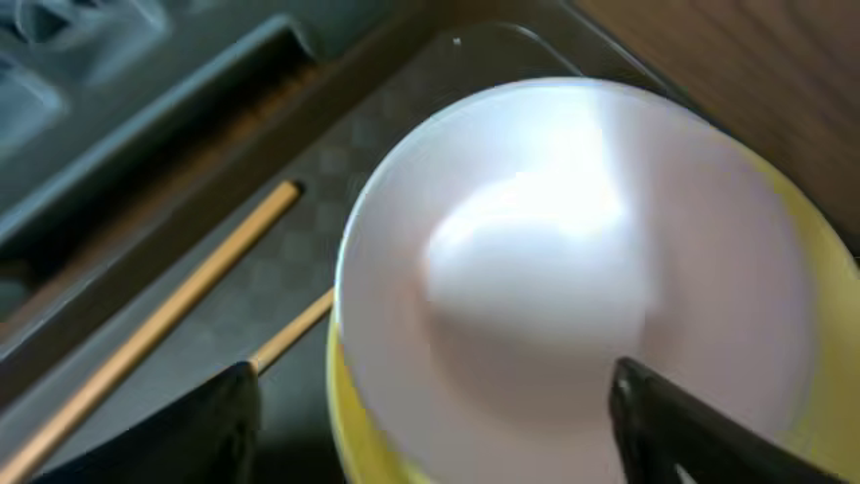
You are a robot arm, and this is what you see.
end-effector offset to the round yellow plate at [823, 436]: Right 5.2 in, down 1.9 in and forward 1.4 in.
